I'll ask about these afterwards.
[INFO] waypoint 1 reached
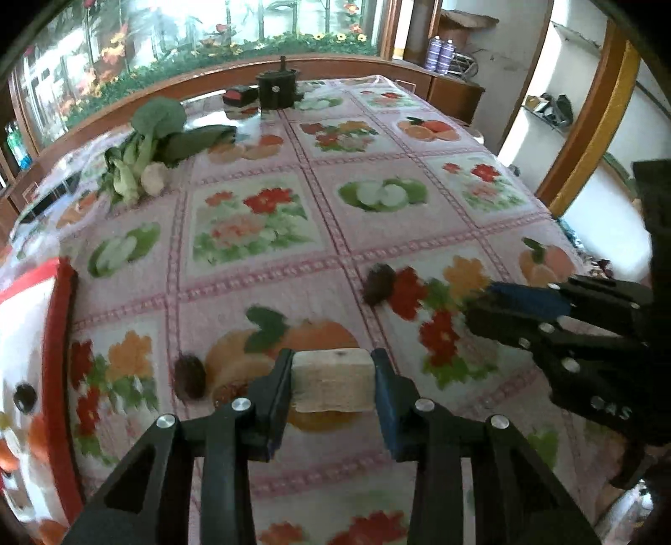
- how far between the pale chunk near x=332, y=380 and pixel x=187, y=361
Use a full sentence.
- Pixel x=187, y=361 lies at a distance from the pale chunk near x=332, y=380 of about 7.7 cm.
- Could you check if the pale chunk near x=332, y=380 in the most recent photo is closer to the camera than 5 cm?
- no
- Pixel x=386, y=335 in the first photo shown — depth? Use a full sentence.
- From where the picture was taken, pixel x=386, y=335 in the first photo shown is about 14.8 cm away.
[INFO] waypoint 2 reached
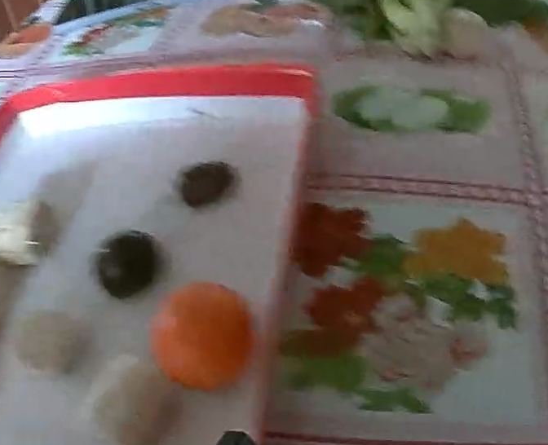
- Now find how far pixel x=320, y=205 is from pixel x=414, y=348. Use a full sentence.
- The distance separating pixel x=414, y=348 and pixel x=320, y=205 is roughly 7.9 cm.
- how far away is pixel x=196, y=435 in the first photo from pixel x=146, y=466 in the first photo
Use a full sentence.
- The real-world distance between pixel x=146, y=466 in the first photo and pixel x=196, y=435 in the first photo is approximately 2.1 cm.
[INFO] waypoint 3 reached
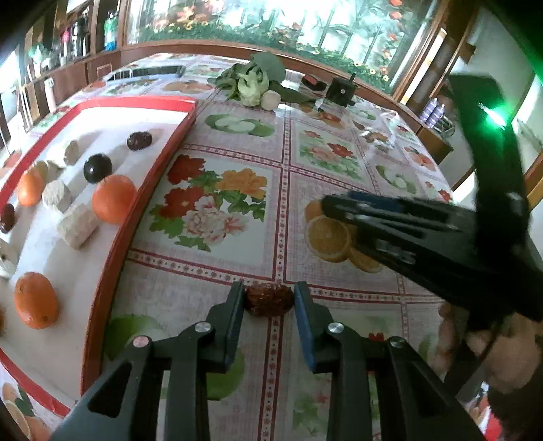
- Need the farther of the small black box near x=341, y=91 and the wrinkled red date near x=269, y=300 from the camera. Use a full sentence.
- From the camera's viewpoint, the farther of the small black box near x=341, y=91 and the wrinkled red date near x=269, y=300 is the small black box.
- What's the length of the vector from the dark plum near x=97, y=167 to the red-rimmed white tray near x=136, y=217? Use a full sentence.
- Taking depth into account, the dark plum near x=97, y=167 and the red-rimmed white tray near x=136, y=217 are 7.2 cm apart.
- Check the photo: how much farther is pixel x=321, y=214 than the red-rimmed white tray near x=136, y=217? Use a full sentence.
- Taking the red-rimmed white tray near x=136, y=217 as the reference, pixel x=321, y=214 is farther away by 6.4 cm.
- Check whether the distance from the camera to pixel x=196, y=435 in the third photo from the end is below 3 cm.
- no
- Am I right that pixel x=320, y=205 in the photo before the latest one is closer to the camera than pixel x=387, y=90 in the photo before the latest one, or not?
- yes
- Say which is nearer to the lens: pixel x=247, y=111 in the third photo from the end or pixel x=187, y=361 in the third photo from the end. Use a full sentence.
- Between pixel x=247, y=111 in the third photo from the end and pixel x=187, y=361 in the third photo from the end, the one more in the foreground is pixel x=187, y=361 in the third photo from the end.
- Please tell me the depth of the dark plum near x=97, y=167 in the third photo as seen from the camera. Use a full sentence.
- By my estimate, the dark plum near x=97, y=167 in the third photo is 12.4 cm from the camera.
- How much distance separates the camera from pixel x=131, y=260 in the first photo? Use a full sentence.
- From the lens, pixel x=131, y=260 in the first photo is about 15.9 cm away.
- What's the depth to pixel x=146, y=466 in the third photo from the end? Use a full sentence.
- Along the camera's viewing axis, pixel x=146, y=466 in the third photo from the end is 4.6 cm out.
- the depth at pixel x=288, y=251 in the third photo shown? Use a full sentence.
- Pixel x=288, y=251 in the third photo shown is at a depth of 15.3 cm.
